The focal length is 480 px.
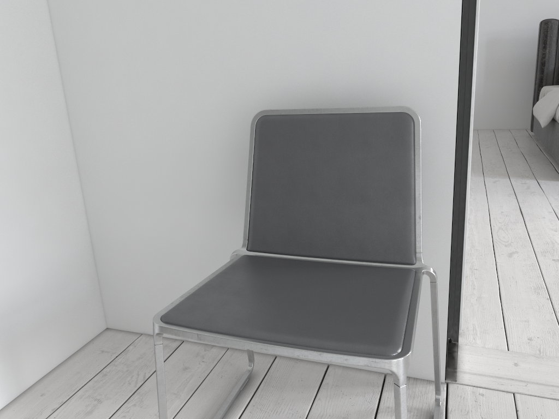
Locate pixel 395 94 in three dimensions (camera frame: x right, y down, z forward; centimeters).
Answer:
(29, -28, 121)

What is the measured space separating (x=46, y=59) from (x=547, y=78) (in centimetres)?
497

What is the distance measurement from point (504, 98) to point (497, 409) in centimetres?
509

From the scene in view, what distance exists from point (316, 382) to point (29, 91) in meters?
1.21

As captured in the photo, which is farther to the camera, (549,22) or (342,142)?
(549,22)

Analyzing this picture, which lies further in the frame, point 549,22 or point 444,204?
point 549,22

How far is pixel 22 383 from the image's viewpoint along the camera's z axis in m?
1.46

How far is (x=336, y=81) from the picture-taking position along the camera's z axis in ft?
4.11

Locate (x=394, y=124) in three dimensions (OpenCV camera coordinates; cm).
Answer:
(26, -19, 111)

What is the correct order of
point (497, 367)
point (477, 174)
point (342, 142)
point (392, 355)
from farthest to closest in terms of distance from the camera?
point (477, 174)
point (497, 367)
point (342, 142)
point (392, 355)

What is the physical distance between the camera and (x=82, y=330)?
5.54 feet

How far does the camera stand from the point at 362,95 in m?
1.24

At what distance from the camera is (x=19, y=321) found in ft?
4.73

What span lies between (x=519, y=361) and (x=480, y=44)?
4934 millimetres

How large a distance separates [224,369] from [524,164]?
3331 mm

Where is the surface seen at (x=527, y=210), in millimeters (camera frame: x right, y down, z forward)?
(1430, 18, 2796)

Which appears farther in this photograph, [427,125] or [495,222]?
[495,222]

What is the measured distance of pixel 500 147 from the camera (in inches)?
184

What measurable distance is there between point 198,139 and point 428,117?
659 mm

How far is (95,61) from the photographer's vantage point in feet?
4.88

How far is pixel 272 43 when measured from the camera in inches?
50.4

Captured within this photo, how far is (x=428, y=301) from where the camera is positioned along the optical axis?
1.34 metres

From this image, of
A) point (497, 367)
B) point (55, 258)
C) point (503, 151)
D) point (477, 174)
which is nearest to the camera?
point (497, 367)
